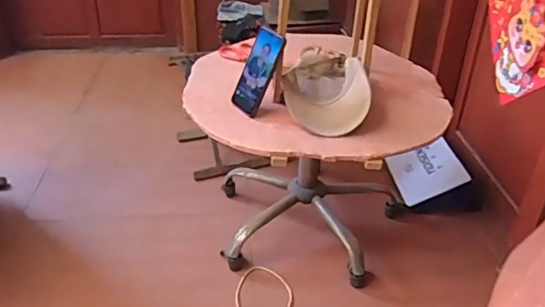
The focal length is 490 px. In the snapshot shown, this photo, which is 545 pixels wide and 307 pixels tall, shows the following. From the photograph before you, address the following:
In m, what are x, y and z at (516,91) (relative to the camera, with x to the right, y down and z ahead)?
(0.586, -0.149, 1.184)

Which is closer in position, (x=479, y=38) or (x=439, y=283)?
(x=439, y=283)

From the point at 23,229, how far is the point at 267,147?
0.707 meters

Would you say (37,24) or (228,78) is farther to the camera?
(37,24)

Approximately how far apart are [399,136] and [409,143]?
0.025m

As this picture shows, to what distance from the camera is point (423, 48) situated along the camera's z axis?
4.698 ft

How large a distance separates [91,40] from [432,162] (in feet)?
5.274

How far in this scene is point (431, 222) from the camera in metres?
1.287

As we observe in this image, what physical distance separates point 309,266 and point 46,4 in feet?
5.524

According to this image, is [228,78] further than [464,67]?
No

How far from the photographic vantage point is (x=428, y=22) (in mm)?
1378

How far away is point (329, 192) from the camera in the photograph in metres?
1.253

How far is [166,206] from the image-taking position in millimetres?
1341

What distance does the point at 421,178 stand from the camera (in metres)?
1.383

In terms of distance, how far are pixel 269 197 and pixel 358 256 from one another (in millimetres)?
350

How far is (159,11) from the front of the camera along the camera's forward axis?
2.158 m

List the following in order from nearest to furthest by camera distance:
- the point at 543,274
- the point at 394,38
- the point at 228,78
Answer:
the point at 543,274 < the point at 228,78 < the point at 394,38

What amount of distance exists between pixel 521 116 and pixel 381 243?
45.1 cm

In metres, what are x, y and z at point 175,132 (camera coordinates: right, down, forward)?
(-0.326, -0.071, 1.667)

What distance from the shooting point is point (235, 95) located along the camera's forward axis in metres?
0.970

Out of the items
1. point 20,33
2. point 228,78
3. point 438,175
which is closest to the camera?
point 228,78

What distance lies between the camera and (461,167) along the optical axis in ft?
4.429

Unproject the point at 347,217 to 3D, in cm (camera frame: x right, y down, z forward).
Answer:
(18.9, 16.0, 124.0)
